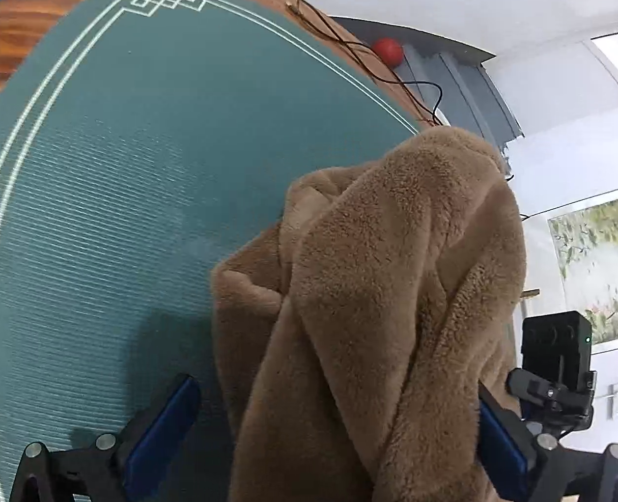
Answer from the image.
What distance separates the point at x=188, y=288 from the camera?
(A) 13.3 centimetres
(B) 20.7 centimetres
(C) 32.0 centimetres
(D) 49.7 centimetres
(A)
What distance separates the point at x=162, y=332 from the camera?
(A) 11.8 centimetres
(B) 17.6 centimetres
(A)
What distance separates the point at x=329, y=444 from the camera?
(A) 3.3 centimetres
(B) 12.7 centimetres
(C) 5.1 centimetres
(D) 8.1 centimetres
(D)
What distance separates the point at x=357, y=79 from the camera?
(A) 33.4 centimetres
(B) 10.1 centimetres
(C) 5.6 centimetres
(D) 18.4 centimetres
(A)
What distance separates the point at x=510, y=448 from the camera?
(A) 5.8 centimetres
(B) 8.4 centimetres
(A)
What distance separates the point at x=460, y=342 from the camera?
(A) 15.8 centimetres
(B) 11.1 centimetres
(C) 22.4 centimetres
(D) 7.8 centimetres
(D)
